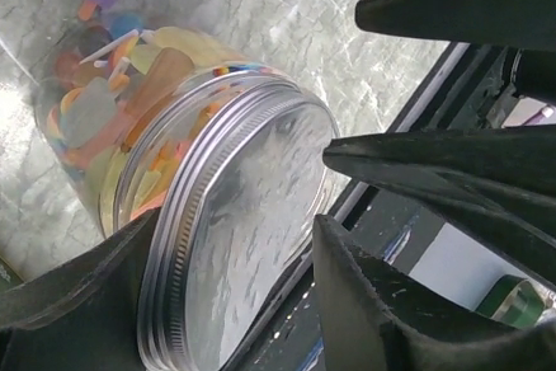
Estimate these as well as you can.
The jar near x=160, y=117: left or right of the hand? left
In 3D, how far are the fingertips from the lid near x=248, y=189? ~2.5 centimetres
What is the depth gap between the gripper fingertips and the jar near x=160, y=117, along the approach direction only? ~1.8 centimetres
